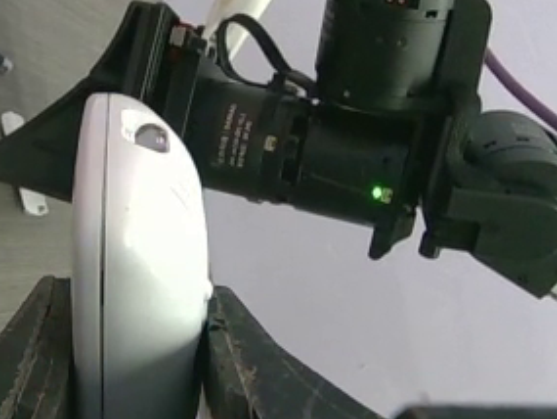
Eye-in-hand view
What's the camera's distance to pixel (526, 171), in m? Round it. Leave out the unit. 0.36
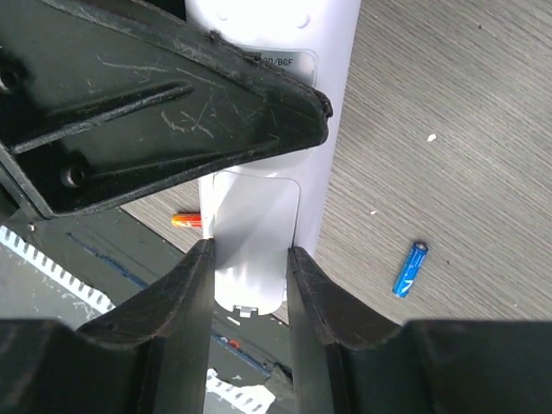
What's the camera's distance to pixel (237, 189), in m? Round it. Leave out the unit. 0.13
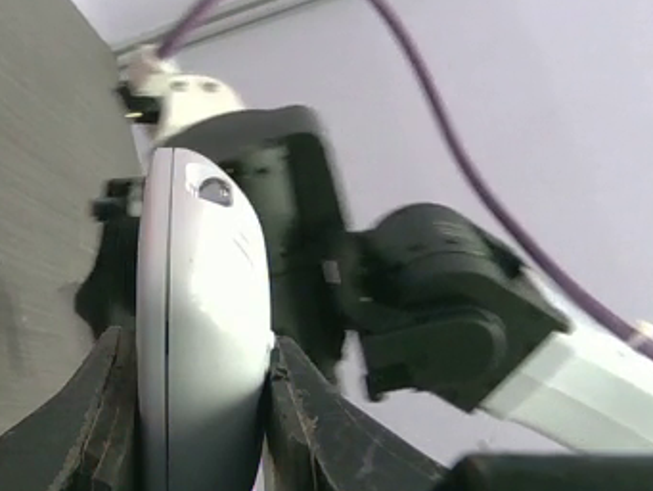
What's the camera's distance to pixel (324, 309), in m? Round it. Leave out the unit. 0.32
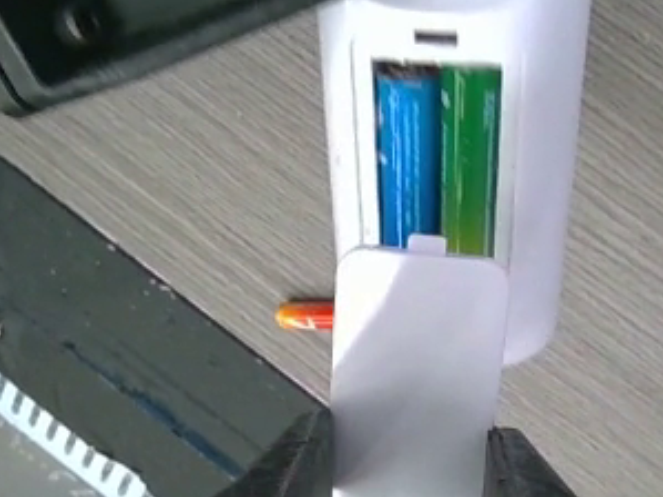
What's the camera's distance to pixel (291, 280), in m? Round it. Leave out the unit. 0.34
